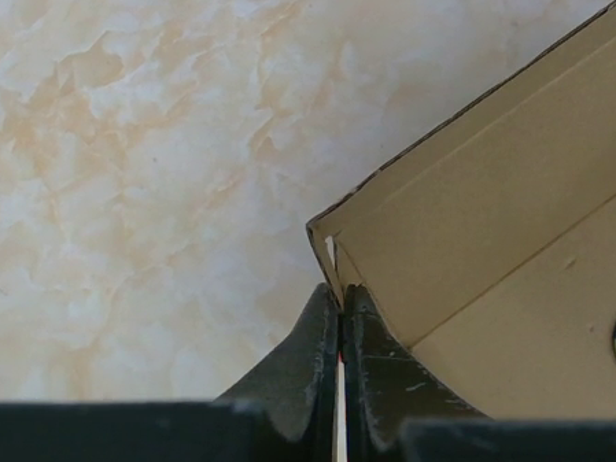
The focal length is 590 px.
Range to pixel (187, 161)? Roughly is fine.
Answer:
I'd estimate 32cm.
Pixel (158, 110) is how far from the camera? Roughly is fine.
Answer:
It's roughly 32cm from the lens.
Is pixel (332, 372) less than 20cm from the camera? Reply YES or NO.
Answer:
YES
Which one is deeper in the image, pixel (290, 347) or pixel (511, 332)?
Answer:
It would be pixel (511, 332).
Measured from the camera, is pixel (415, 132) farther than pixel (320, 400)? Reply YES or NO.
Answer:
YES
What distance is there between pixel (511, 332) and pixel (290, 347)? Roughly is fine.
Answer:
About 21cm.
